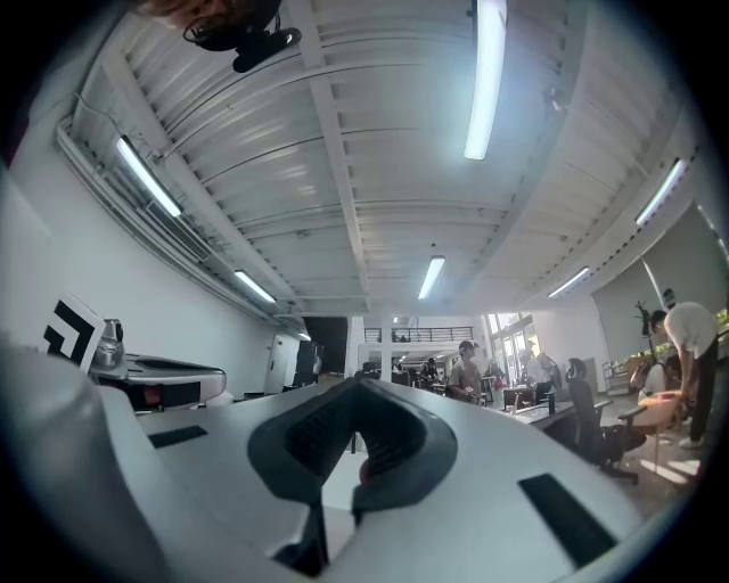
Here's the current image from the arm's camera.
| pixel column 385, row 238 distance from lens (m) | 2.14 |
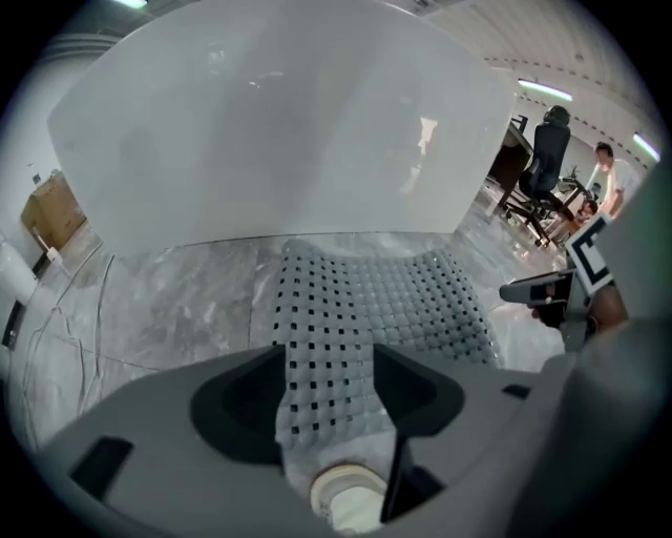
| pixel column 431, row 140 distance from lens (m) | 0.29 |
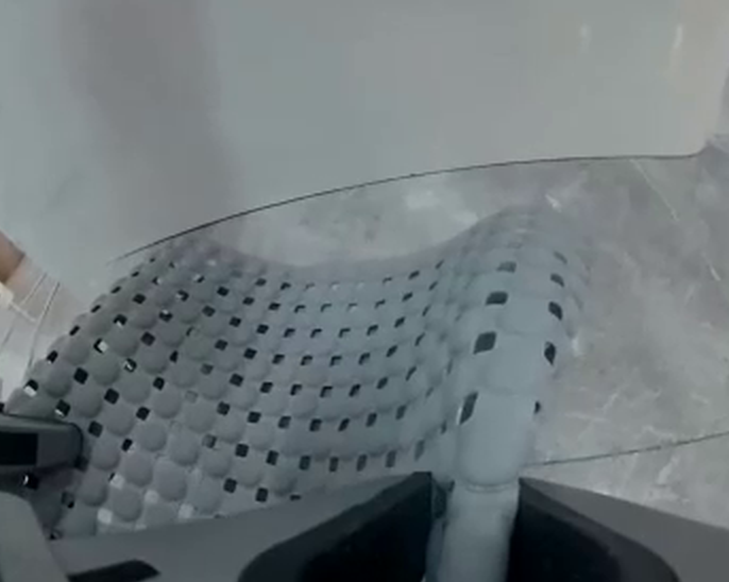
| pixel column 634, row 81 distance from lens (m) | 0.22 |
